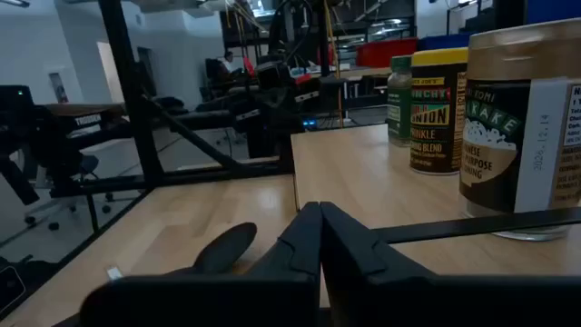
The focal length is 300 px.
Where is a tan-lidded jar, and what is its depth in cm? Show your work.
Location: (521, 146)
Endpoints: (520, 26), (520, 212)
Size in pixels = 212 - 26 = 186 px
Actual size ≈ 10.8 cm
Depth = focal length * actual size / size in pixels = 300 * 10.8 / 186 = 17.4 cm
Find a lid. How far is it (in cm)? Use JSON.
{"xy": [445, 55], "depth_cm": 24.2}
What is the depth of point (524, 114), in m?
0.17
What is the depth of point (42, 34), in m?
4.24
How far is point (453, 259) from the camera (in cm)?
16.1
